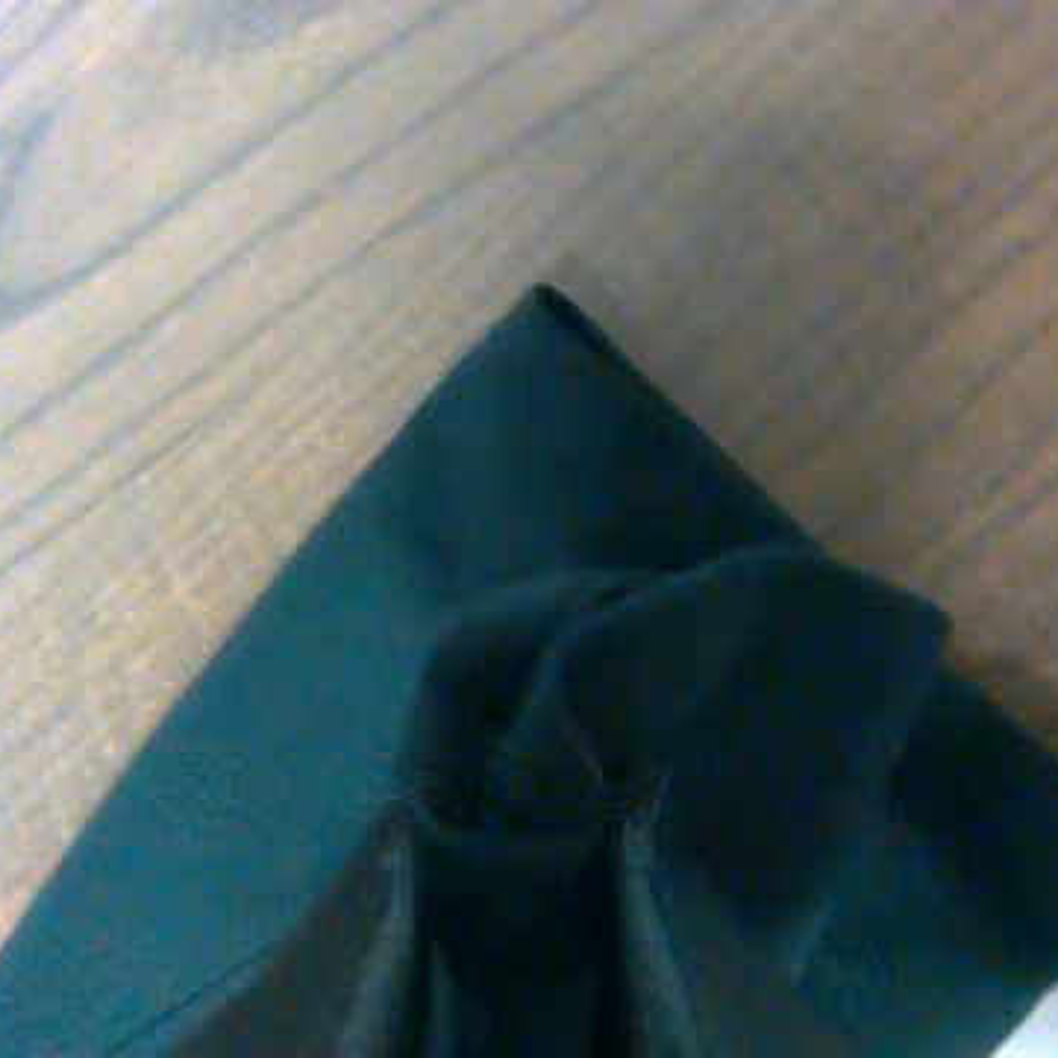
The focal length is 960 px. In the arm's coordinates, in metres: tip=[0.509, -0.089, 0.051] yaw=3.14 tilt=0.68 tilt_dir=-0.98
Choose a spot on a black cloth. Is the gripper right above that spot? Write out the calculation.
Black cloth: pixel (809, 856)
Where the gripper would land: (521, 874)
Gap right in the picture: about 0.022 m
Gap up in the picture: about -0.004 m
Picture right, in the arm's axes = (cos(yaw), sin(yaw)) = (cos(3.14), sin(3.14)) = (-1.000, 0.002)
Picture up, in the arm's axes = (-sin(yaw), cos(yaw)) = (-0.002, -1.000)
Move = gap right * picture right + gap up * picture up = 0.022 * (-1.000, 0.002) + (-0.004) * (-0.002, -1.000) = (-0.022, 0.004) m
Goal = tip + move = (0.509, -0.089) + (-0.022, 0.004) = (0.487, -0.085) m
Length of the move = sqrt((-0.022)^2 + 0.004^2) = 0.022 m
Lined up (within 0.02 m)? 0.022 >= 0.02, so no
